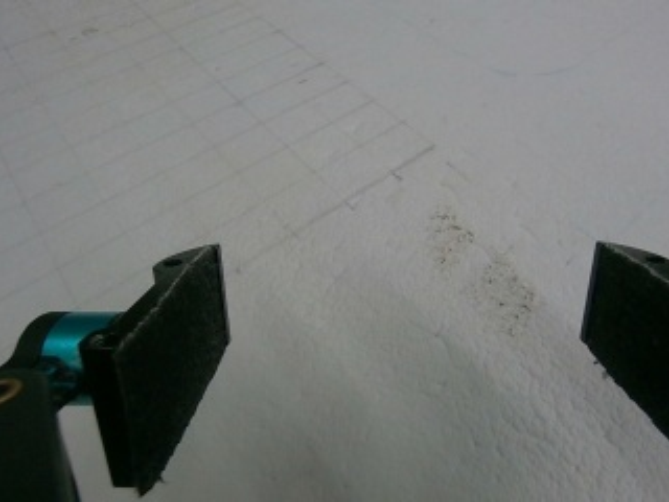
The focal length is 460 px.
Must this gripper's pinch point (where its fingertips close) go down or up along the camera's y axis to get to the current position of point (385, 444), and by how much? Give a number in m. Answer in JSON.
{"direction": "down", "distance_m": 0.046}

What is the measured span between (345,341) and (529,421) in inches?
2.23

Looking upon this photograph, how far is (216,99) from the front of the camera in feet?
0.697

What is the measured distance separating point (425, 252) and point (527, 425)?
6.3 cm

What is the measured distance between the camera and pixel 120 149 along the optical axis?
19.5cm

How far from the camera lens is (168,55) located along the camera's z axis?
235mm

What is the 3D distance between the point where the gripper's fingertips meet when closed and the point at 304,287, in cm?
4.7

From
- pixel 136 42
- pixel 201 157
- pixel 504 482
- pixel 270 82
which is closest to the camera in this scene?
pixel 504 482

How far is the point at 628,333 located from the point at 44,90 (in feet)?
0.834

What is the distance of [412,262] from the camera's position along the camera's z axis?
15.6 centimetres

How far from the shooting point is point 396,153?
0.612ft

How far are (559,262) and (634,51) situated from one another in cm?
14.9

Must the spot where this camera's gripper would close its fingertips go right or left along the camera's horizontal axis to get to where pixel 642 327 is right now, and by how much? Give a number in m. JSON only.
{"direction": "right", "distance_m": 0.042}

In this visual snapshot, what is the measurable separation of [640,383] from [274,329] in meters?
0.098

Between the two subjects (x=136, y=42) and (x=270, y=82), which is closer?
(x=270, y=82)

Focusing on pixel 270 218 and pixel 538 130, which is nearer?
pixel 270 218

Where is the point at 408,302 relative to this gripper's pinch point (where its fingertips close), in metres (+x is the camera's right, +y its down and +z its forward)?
(0.010, 0.010, 0.035)

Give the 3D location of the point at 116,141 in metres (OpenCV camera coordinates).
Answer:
(-0.093, -0.047, 0.198)

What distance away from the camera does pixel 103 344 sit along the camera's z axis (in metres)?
0.065

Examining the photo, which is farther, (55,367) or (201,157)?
(201,157)

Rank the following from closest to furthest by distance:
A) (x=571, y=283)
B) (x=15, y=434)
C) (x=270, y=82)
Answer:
(x=15, y=434)
(x=571, y=283)
(x=270, y=82)

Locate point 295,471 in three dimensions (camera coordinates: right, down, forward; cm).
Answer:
(-1.0, 5.8, 11.9)

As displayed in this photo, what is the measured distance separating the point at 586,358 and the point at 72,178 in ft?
0.649

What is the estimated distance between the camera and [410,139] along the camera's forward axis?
19.1 cm

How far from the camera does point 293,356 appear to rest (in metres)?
0.138

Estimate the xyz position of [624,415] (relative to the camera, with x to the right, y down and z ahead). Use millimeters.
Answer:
(81, 46, 123)

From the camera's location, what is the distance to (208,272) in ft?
0.309
